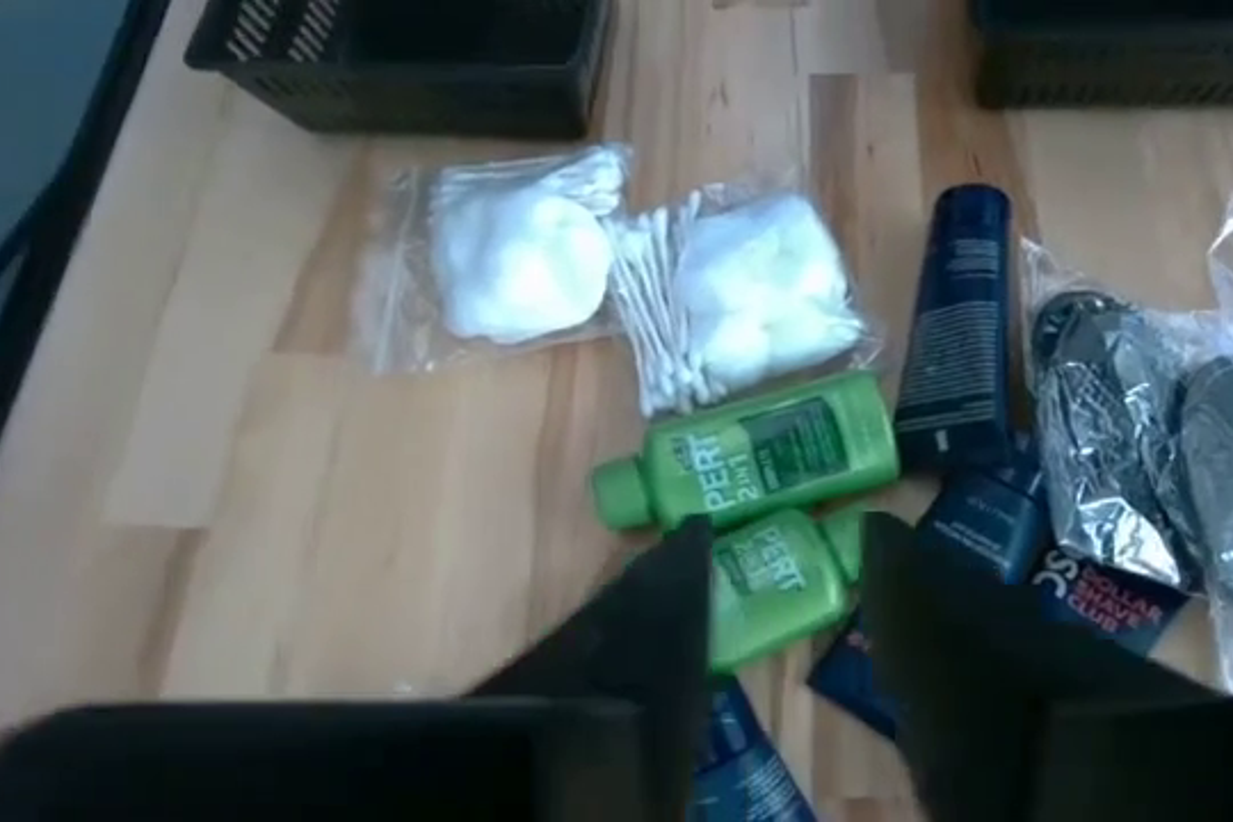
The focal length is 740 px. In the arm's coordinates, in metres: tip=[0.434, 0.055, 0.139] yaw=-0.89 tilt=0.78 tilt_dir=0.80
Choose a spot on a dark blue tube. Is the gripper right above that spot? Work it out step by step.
Dark blue tube: at (962, 300)
Where the gripper would land: (808, 641)
Offset right in the image ≈ 0.057 m
Offset up in the image ≈ 0.108 m
Image right, in the arm's axes = (cos(yaw), sin(yaw)) = (cos(-0.89), sin(-0.89)) = (0.629, -0.777)
Image up, in the arm's axes = (-sin(yaw), cos(yaw)) = (0.777, 0.629)
Move = offset right · image right + offset up · image up = 0.057 · (0.629, -0.777) + 0.108 · (0.777, 0.629) = (0.120, 0.024) m
Goal = tip + move = (0.434, 0.055) + (0.120, 0.024) = (0.554, 0.079) m
Distance to move = √(0.120² + 0.024²) = 0.122 m
Lined up (within 0.02 m)? 0.122 ≥ 0.02, so no
